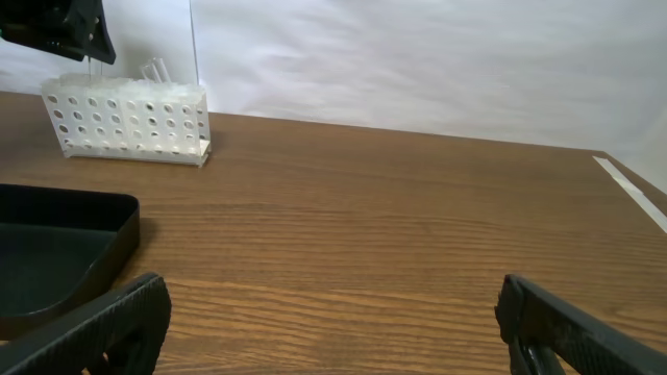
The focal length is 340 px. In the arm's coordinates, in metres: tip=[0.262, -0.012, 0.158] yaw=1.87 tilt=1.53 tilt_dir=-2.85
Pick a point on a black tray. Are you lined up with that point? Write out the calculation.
Black tray: at (68, 228)
Going straight down, the gripper lands: below the picture
Gap right in the picture ≈ -0.251 m
Gap up in the picture ≈ 0.195 m
Picture right, in the arm's axes = (cos(yaw), sin(yaw)) = (cos(1.87), sin(1.87)) = (-0.295, 0.956)
Picture up, in the arm's axes = (-sin(yaw), cos(yaw)) = (-0.956, -0.295)
Move = gap right × picture right + gap up × picture up = -0.251 × (-0.295, 0.956) + 0.195 × (-0.956, -0.295) = (-0.112, -0.297) m
New position = tip + move = (0.262, -0.012) + (-0.112, -0.297) = (0.150, -0.309) m
Length of the move = √((-0.112)² + (-0.297)²) = 0.317 m
Lined up (within 0.02 m)? 0.317 ≥ 0.02, so no
